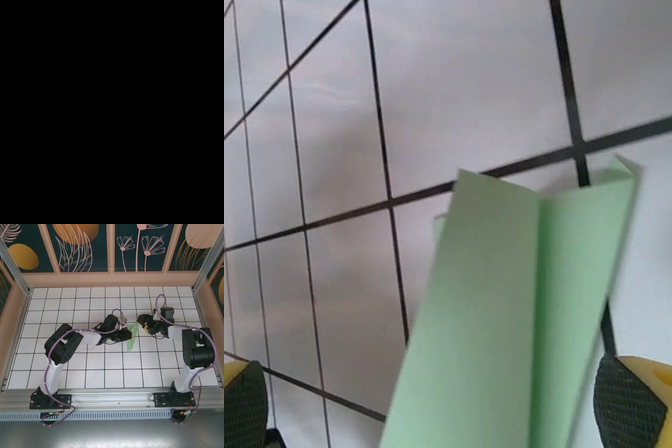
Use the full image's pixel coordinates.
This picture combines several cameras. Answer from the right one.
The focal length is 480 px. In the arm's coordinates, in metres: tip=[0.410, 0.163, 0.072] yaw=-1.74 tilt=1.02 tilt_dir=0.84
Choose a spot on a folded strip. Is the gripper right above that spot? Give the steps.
Folded strip: at (518, 326)
Going straight down, the gripper lands at: (612, 333)
Error right in the picture ≈ -0.021 m
Error up in the picture ≈ 0.000 m
Picture right, in the arm's axes = (cos(yaw), sin(yaw)) = (cos(-1.74), sin(-1.74)) = (-0.168, -0.986)
Picture up, in the arm's axes = (-sin(yaw), cos(yaw)) = (0.986, -0.168)
Move = error right * picture right + error up * picture up = -0.021 * (-0.168, -0.986) + 0.000 * (0.986, -0.168) = (0.004, 0.021) m
Target = tip + move = (0.410, 0.163) + (0.004, 0.021) = (0.414, 0.184) m
Distance to move = sqrt(0.004^2 + 0.021^2) = 0.021 m
Lined up (within 0.02 m)? 0.021 >= 0.02, so no
